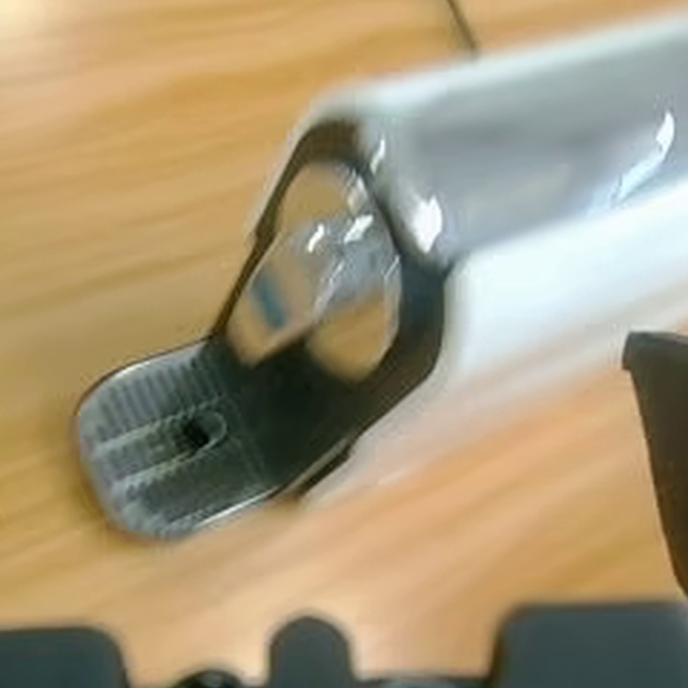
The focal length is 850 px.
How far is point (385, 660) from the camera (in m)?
0.423
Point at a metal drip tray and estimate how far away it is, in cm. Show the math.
Position in the image: (170, 457)
Endpoints: (129, 368), (206, 522)
Size in pixels = √((206 - 129)² + (522 - 368)²) = 172 px
Real size ≈ 8.0 cm
Distance = focal length × real size / size in pixels = 850 × 8.0 / 172 = 39.5 cm
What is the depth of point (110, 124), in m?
0.468
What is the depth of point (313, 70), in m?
0.528
